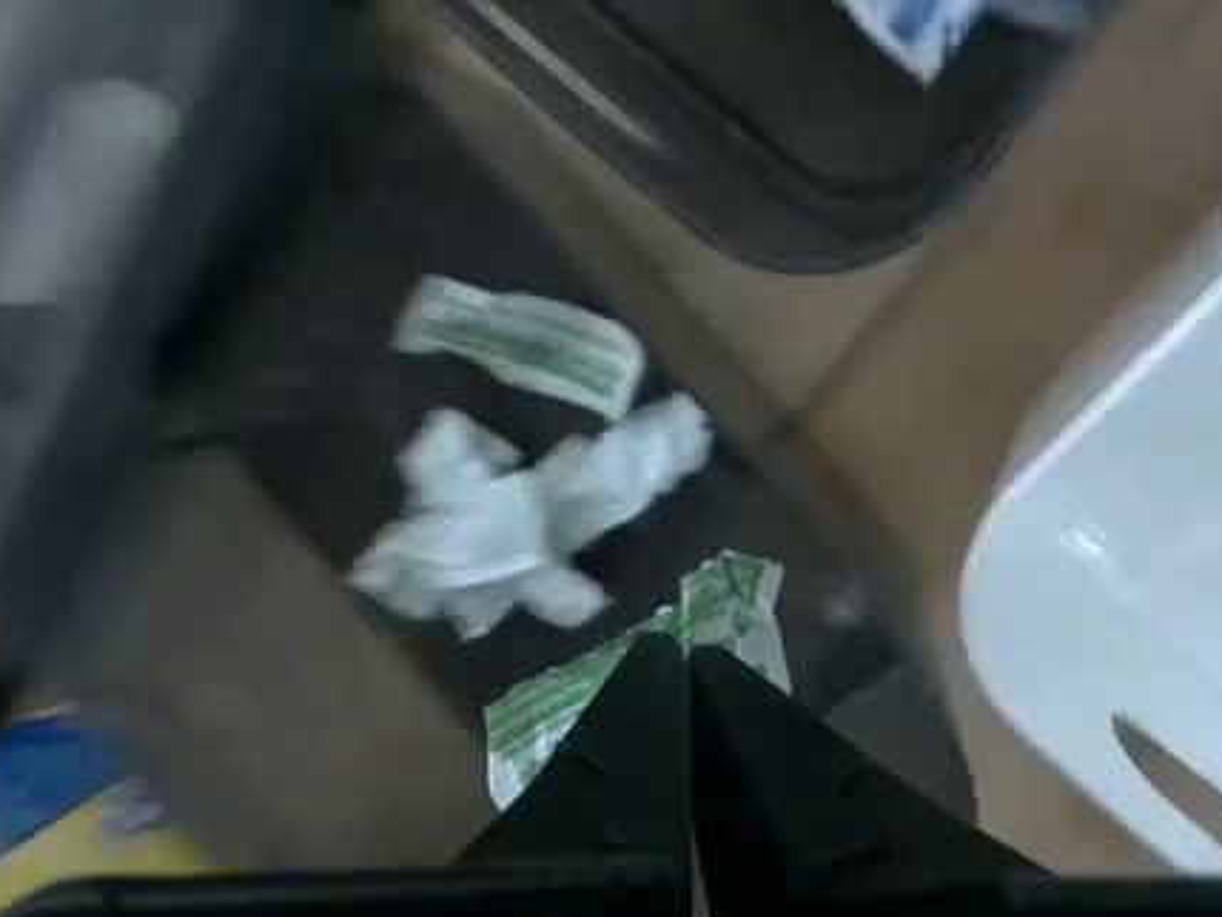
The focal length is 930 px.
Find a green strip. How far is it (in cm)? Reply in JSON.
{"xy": [522, 348], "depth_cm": 21.8}
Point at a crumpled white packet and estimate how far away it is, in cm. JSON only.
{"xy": [519, 525], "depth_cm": 22.9}
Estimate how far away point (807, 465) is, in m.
0.207
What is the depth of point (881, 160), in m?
0.186
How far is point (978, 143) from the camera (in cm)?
18.0
